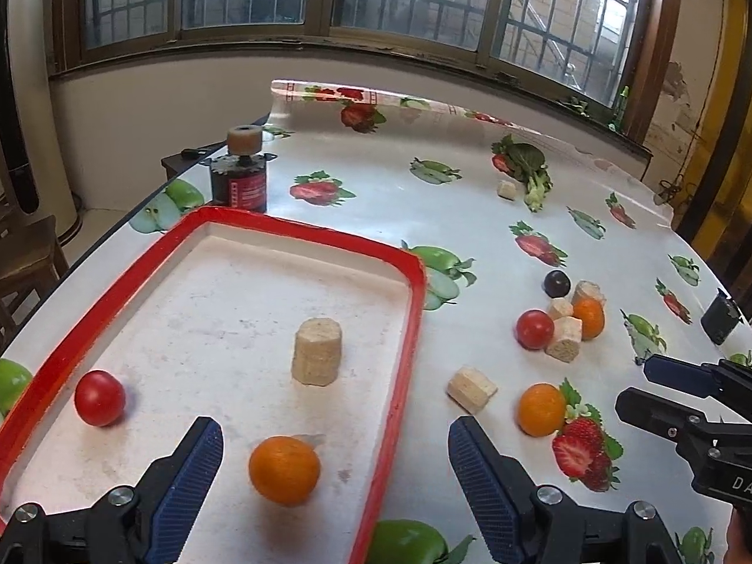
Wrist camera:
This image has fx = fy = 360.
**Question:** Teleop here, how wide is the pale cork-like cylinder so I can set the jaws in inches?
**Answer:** 1.1in

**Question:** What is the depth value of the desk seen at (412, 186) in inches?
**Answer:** 17.3in

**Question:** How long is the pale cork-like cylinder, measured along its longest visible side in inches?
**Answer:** 1.6in

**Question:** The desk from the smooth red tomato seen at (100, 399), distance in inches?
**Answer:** 16.5in

